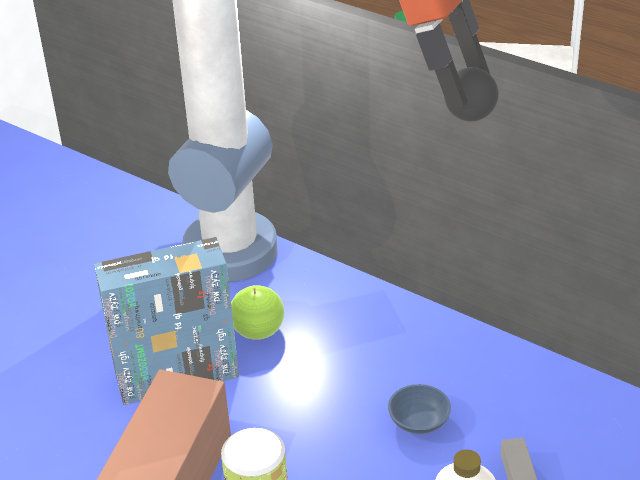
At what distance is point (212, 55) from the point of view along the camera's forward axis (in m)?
1.66

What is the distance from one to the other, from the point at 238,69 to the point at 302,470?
53.7 cm

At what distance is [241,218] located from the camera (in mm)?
1833

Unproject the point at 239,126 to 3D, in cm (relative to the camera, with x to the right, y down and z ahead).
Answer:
(-11.1, -15.6, 174.4)

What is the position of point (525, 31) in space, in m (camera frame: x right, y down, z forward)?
(0.615, -0.624, 3.787)

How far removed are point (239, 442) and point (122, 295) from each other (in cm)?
24.4

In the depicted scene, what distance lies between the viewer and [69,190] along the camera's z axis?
2.06 metres

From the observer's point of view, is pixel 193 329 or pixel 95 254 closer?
pixel 193 329

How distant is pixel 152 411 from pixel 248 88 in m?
0.72

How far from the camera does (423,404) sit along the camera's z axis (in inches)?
64.97

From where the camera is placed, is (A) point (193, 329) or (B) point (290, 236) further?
(B) point (290, 236)

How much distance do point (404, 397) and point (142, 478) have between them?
379mm

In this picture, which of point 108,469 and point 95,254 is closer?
point 108,469

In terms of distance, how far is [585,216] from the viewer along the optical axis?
1807mm

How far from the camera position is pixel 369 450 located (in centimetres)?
159.9

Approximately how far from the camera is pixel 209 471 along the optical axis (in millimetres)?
1562

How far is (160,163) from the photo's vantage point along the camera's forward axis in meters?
2.34

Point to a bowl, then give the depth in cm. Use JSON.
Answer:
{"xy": [419, 408], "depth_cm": 164.6}
